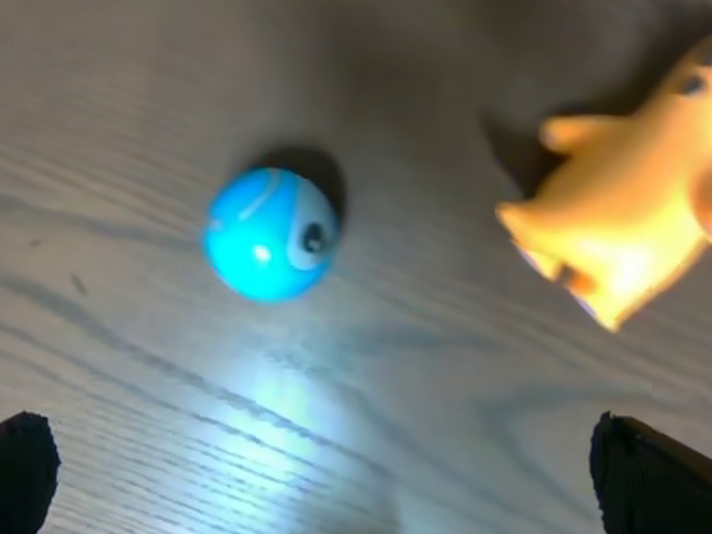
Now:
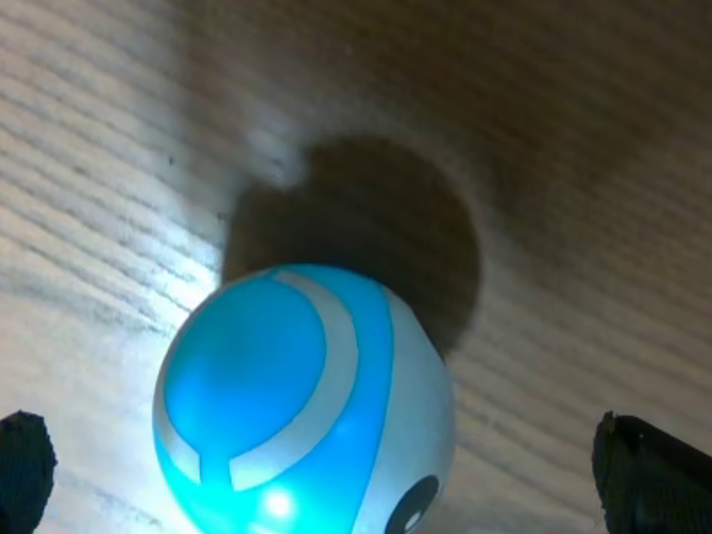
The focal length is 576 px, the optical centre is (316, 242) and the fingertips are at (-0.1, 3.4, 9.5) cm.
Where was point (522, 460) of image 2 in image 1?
[399, 293]
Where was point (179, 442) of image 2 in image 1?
[216, 221]
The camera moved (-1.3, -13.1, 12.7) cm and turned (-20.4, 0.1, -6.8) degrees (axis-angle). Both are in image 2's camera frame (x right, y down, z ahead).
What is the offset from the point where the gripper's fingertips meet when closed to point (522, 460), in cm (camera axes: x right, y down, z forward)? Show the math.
Same point in image 1: (399, 293)
Lens distortion: small
Without the rotation = (399, 293) rotated by (20.4, -0.1, 6.8) degrees = (406, 94)
Parallax in y = 94 − 460 = -366 px
Pixels from centre = 94 − 242 = -148 px
Depth = (focal length × move down − pixels from centre × move ahead) / parallax = (576 × (-13.1) − (-148) × 12.7) / (-366) = (-7545.6 − (-1879.6)) / (-366) = -5666 / (-366) = 15.5 cm
Right of the camera = (x − centre x) × depth / focal length = (522 − 316) × 15.5 / 576 = 5.5 cm
Down from the camera = (y − centre y) × depth / focal length = (460 − 242) × 15.5 / 576 = 5.9 cm
Offset = (right, down, depth) − fingertips = (5.5, 5.9, 15.5) − (-0.1, 3.4, 9.5) = (5.6, 2.5, 6.0) cm
Between the fingers? no
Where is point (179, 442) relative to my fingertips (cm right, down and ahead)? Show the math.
Same point in image 1: (216, 221)
Lens distortion: small
Without the rotation = (216, 221) rotated by (20.4, -0.1, 6.8) degrees = (223, -9)
Parallax in y = -9 − 442 = -451 px
Pixels from centre = -9 − 242 = -251 px
Depth = (focal length × move down − pixels from centre × move ahead) / parallax = (576 × (-13.1) − (-251) × 12.7) / (-451) = (-7545.6 − (-3187.7)) / (-451) = -4357.9 / (-451) = 9.7 cm
Right of the camera = (x − centre x) × depth / focal length = (179 − 316) × 9.7 / 576 = -2.3 cm
Down from the camera = (y − centre y) × depth / focal length = (442 − 242) × 9.7 / 576 = 3.4 cm
Offset = (right, down, depth) − fingertips = (-2.3, 3.4, 9.7) − (-0.1, 3.4, 9.5) = (-2.2, 0.0, 0.2) cm
Between the fingers? maybe
